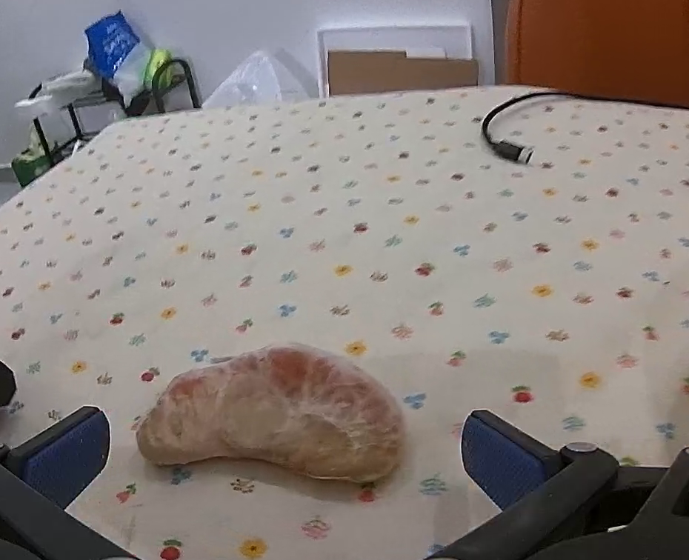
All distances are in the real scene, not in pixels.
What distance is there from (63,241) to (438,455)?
256mm

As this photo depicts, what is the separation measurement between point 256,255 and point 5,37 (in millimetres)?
2239

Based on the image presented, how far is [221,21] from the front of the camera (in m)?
1.58

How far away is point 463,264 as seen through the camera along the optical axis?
237 millimetres

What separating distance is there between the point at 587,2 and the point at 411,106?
20.6 cm

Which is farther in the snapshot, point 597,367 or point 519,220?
point 519,220

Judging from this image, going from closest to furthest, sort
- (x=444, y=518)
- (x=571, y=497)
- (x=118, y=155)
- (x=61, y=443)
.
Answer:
1. (x=571, y=497)
2. (x=61, y=443)
3. (x=444, y=518)
4. (x=118, y=155)

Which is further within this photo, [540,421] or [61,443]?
[540,421]

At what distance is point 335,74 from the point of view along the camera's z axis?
1544 mm

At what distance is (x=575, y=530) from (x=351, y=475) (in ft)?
0.30

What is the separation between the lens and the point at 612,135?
32.5 centimetres

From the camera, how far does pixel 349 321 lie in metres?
0.22

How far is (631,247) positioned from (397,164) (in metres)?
0.15

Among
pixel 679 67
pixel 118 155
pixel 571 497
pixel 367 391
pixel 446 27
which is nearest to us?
pixel 571 497

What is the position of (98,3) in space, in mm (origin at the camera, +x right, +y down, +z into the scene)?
(-838, -980, 1626)

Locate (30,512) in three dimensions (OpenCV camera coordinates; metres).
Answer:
(-0.042, 0.032, 0.062)

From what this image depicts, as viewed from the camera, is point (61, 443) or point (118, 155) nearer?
point (61, 443)

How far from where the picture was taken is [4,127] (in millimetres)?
2071

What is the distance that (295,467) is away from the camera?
0.16 meters

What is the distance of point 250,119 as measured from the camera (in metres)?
0.42

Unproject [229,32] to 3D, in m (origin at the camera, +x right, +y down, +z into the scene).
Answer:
(-0.349, -0.784, 1.603)

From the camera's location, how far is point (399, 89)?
59.36 inches

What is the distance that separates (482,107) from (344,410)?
285 mm
